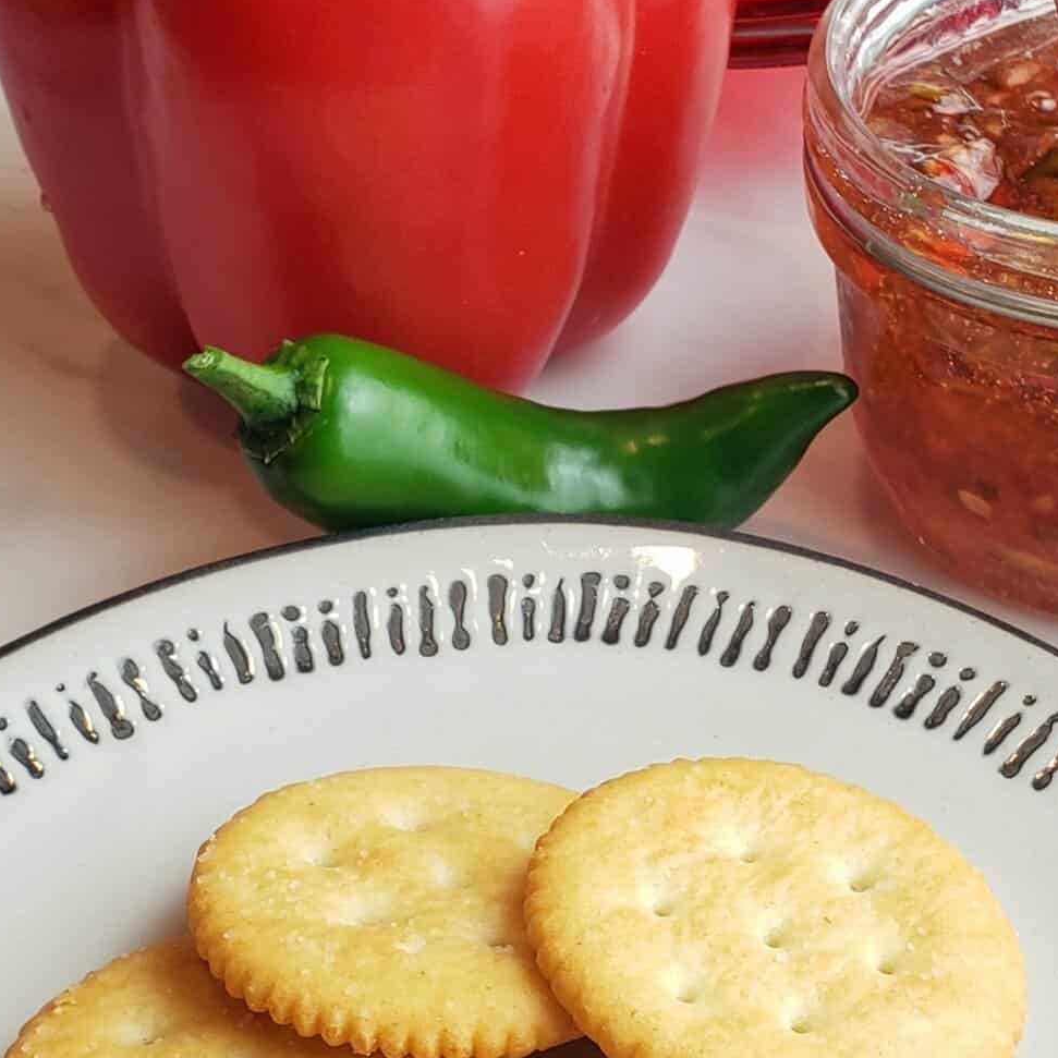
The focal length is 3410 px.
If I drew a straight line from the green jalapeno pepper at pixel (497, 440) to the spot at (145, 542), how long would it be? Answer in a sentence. The Euclidean distance from the green jalapeno pepper at pixel (497, 440) to the spot at (145, 542) measures 4.9 centimeters.
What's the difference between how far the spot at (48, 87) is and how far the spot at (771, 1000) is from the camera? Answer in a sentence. From the viewpoint, the spot at (48, 87) is farther than the spot at (771, 1000) by approximately 8.3 centimeters.
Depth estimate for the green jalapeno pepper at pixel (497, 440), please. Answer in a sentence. The picture puts the green jalapeno pepper at pixel (497, 440) at a depth of 39.4 centimeters.
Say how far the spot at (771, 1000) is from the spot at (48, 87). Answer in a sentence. Taking depth into account, the spot at (771, 1000) and the spot at (48, 87) are 15.4 centimeters apart.
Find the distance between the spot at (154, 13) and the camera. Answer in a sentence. Measured from the camera, the spot at (154, 13) is 37.9 centimeters away.
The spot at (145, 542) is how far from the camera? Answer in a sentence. The distance between the lens and the spot at (145, 542) is 41.3 centimeters.
